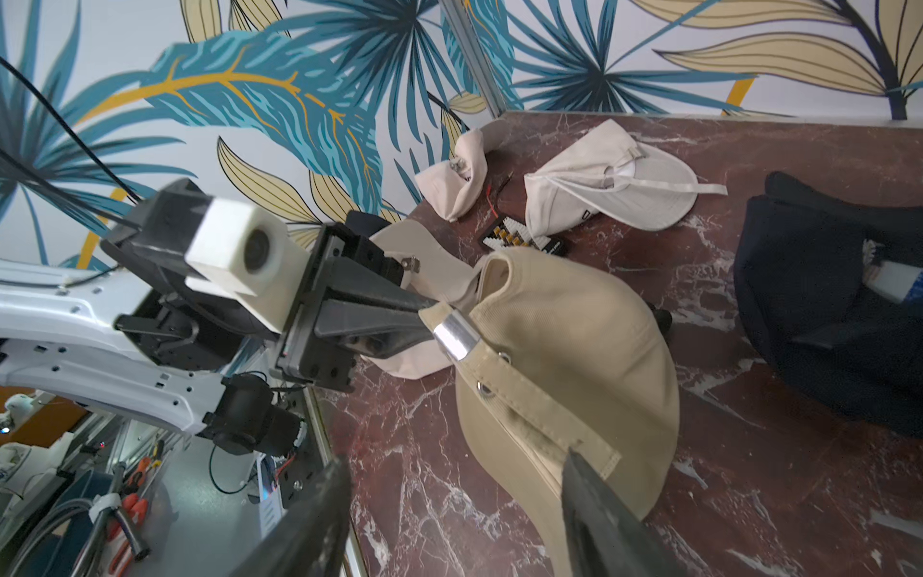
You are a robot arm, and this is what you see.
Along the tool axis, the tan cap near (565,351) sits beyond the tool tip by 3.1 in.
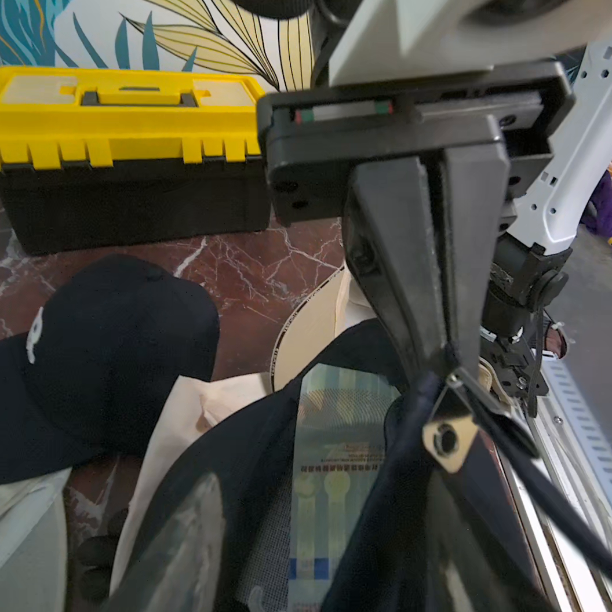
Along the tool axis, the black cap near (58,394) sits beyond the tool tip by 7.1 in.
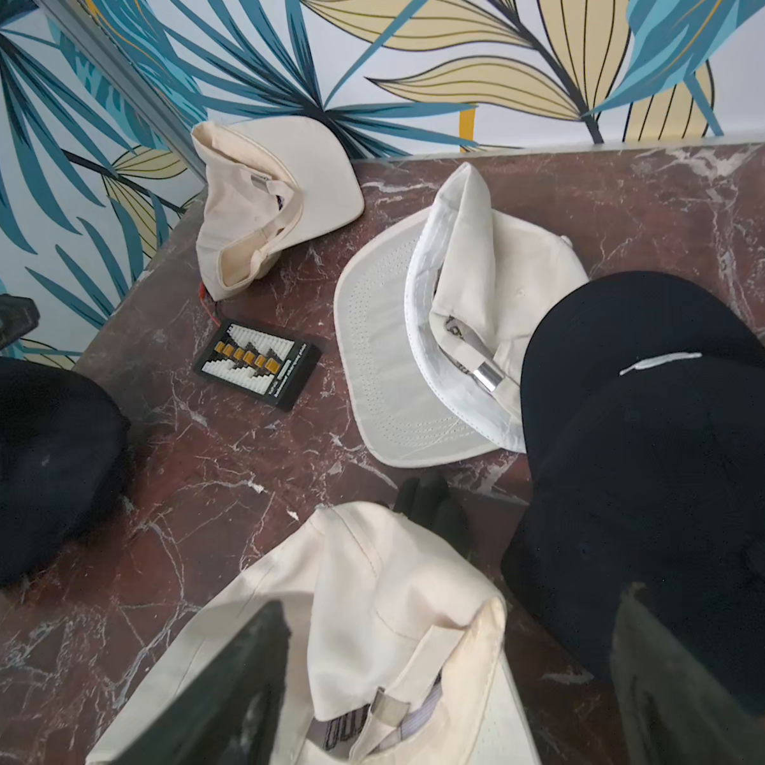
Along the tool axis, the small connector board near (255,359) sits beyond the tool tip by 13.3 in.
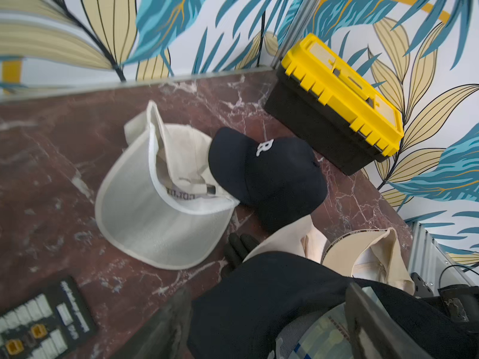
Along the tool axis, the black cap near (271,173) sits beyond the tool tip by 10.4 in.
